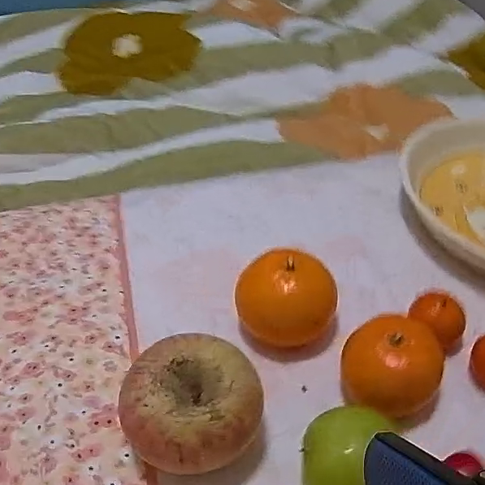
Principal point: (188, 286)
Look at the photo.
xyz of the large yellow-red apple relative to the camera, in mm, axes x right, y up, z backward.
(10, -51, -278)

